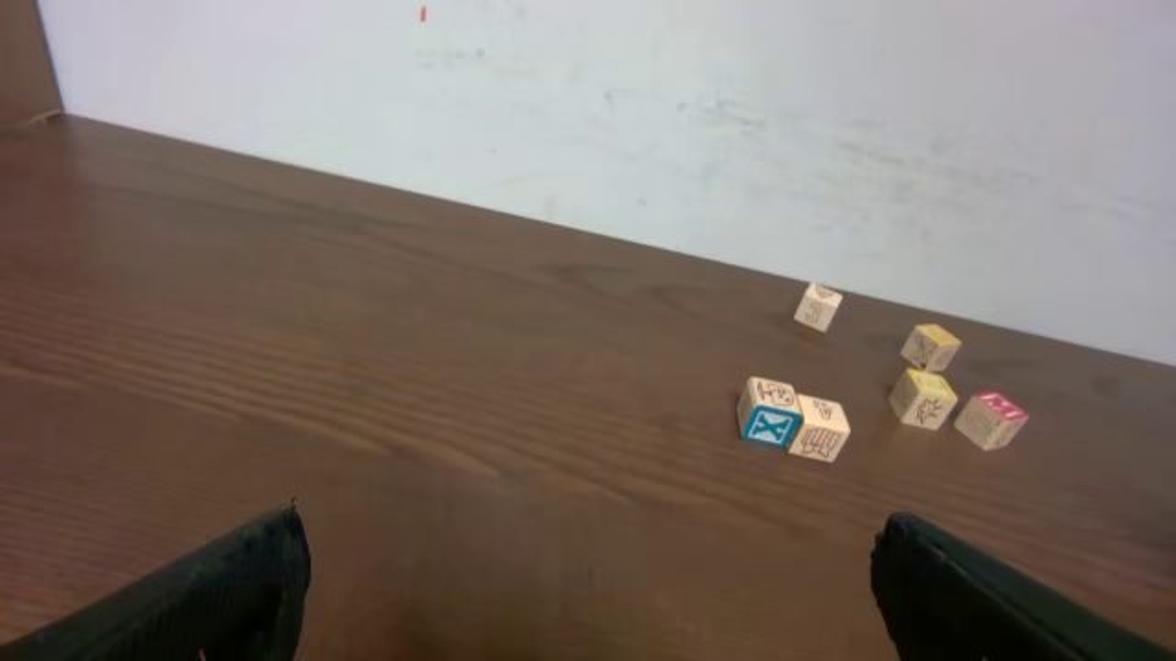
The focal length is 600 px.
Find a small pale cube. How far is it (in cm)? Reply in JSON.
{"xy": [822, 434], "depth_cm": 37.2}
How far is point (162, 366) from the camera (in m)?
0.334
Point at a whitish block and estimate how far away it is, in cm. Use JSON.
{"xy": [768, 412], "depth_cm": 37.3}
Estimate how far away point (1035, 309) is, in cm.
62.3
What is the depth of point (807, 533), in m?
0.331
